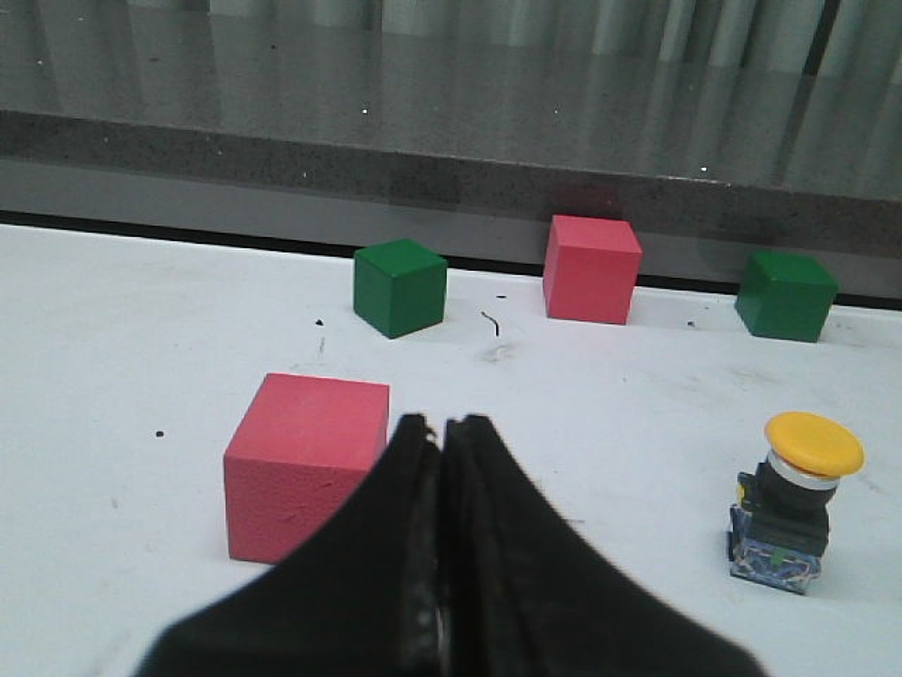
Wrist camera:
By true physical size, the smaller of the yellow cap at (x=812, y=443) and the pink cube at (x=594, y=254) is the yellow cap.
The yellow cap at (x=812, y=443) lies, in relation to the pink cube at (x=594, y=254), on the right side of it in the image.
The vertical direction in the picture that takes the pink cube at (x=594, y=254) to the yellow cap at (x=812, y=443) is down.
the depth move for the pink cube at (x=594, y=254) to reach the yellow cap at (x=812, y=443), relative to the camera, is closer
